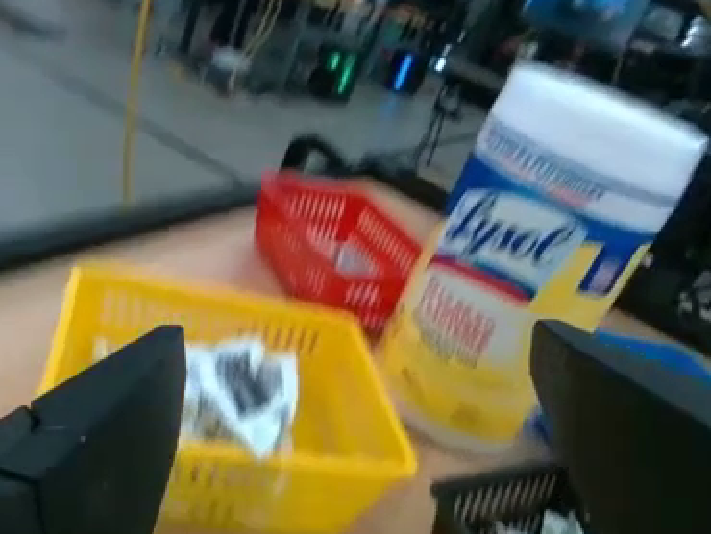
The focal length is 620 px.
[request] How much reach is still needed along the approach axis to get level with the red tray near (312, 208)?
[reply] 41.5 centimetres
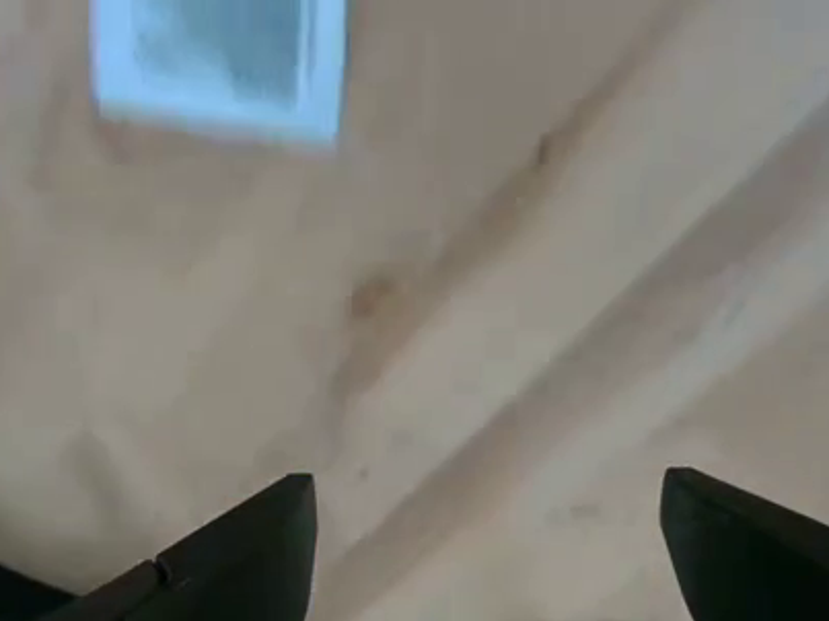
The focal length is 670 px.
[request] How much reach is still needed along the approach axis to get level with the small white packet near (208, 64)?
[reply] 6.1 centimetres
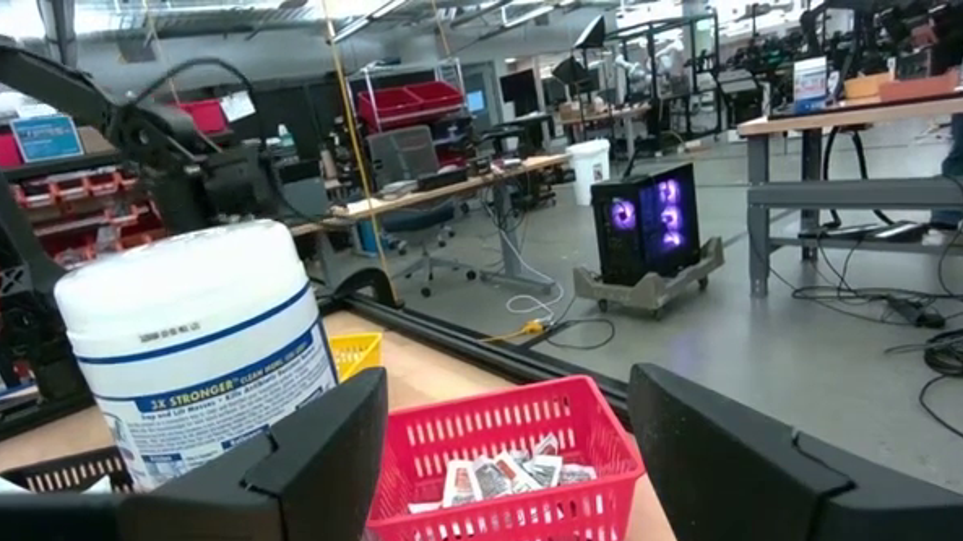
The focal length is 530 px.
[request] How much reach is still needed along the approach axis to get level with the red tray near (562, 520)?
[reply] 12.5 centimetres
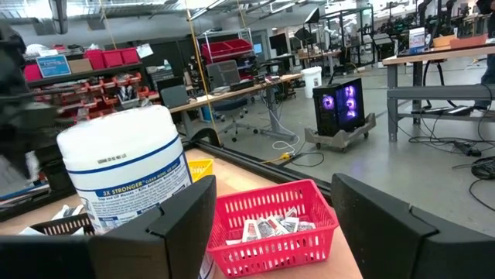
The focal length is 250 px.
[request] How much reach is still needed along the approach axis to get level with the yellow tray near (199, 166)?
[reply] 38.8 centimetres
